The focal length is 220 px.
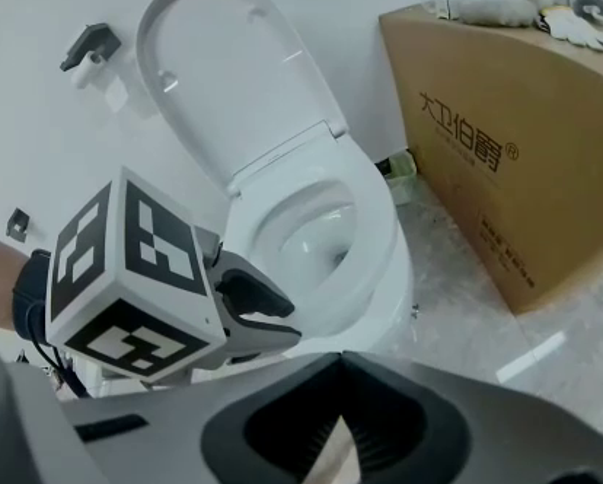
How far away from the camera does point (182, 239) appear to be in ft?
0.40

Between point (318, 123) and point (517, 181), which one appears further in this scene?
point (318, 123)

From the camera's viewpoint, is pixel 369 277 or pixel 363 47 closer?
pixel 369 277

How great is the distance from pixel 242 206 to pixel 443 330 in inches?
27.56

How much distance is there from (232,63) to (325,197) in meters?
0.41

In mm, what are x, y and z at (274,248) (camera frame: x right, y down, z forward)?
(-75, 18, 613)

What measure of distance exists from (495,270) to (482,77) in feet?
1.73

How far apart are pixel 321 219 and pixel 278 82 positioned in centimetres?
38.3

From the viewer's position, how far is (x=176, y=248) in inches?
4.34

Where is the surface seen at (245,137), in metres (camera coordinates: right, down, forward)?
(-0.153, -0.272, 0.553)

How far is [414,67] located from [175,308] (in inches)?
28.44

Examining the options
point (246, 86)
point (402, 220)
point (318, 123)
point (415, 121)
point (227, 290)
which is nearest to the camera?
point (227, 290)

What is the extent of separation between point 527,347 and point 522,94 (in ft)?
2.14

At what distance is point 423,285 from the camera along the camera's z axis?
65.9 centimetres

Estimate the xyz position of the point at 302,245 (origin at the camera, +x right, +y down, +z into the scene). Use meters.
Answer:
(0.002, 0.011, 0.668)

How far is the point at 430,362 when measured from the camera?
534 millimetres

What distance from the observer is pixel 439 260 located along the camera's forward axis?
668mm

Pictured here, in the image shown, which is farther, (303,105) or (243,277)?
(303,105)

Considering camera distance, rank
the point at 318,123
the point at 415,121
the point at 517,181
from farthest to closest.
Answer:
the point at 415,121 → the point at 318,123 → the point at 517,181

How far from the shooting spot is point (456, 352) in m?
0.51

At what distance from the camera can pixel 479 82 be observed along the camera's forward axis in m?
0.26

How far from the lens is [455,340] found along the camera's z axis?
524 millimetres

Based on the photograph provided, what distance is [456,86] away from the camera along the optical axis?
331 millimetres
